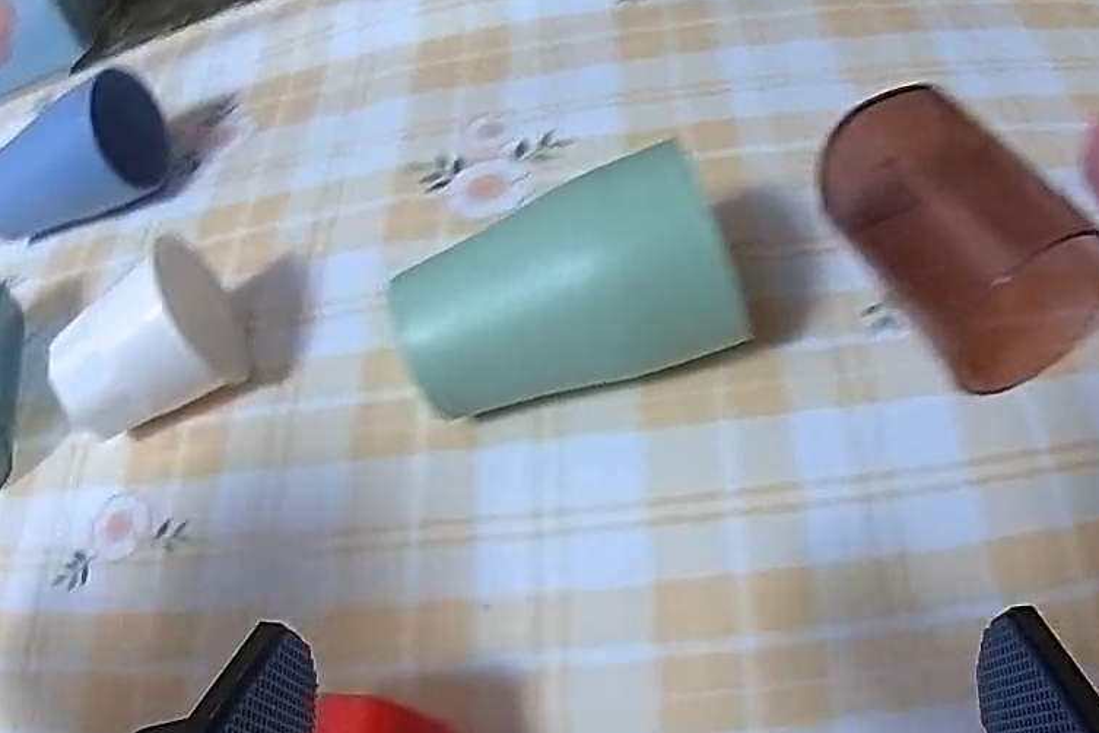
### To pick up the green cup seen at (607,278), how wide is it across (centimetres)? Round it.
Around 6cm, I'd say.

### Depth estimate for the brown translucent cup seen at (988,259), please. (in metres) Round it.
Roughly 0.25m.

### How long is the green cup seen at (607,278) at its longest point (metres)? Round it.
around 0.11m

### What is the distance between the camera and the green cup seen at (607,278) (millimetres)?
About 272mm from the camera.

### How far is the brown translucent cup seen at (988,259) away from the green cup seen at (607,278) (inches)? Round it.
Just about 5in.

